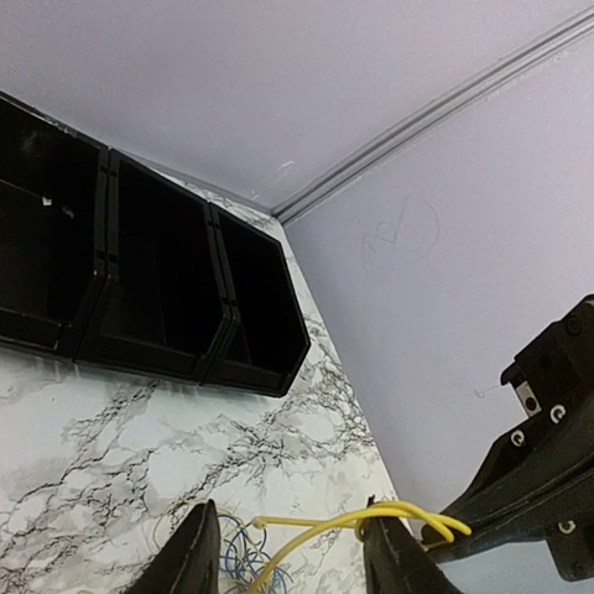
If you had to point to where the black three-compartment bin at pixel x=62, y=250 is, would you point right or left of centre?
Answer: Left
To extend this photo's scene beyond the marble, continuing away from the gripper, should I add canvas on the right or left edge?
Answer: Left
